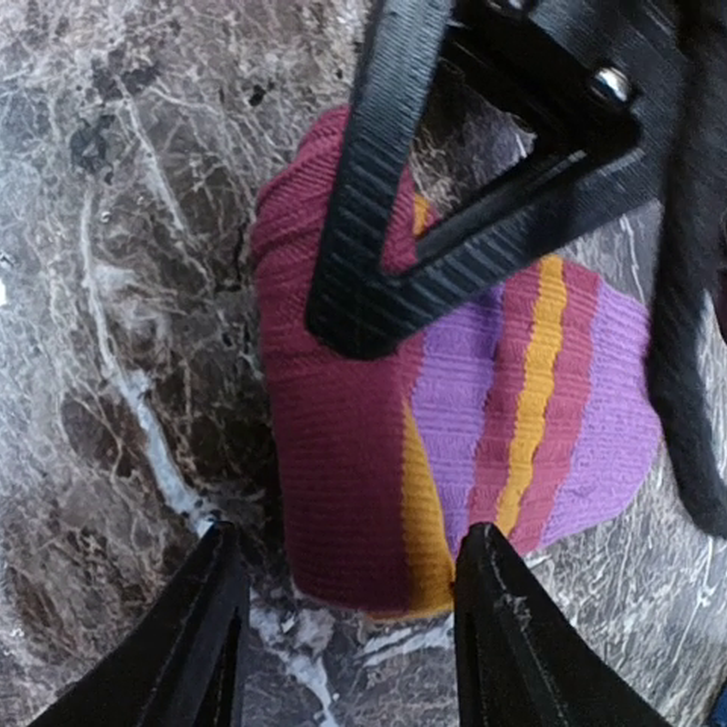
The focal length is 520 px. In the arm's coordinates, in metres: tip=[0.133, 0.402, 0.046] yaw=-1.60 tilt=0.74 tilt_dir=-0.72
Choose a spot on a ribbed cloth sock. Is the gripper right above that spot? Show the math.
Ribbed cloth sock: pixel (509, 417)
Spot straight below the gripper: (313, 522)
Gap right in the image ≈ 0.056 m
Gap up in the image ≈ 0.015 m
Image right, in the arm's axes = (cos(yaw), sin(yaw)) = (cos(-1.60), sin(-1.60)) = (-0.029, -1.000)
Image up, in the arm's axes = (-sin(yaw), cos(yaw)) = (1.000, -0.029)
Move = gap right * image right + gap up * image up = 0.056 * (-0.029, -1.000) + 0.015 * (1.000, -0.029) = (0.013, -0.056) m
New position = tip + move = (0.133, 0.402) + (0.013, -0.056) = (0.146, 0.346) m
Length of the move = sqrt(0.013^2 + (-0.056)^2) = 0.057 m
Lined up (within 0.02 m)? 0.057 >= 0.02, so no
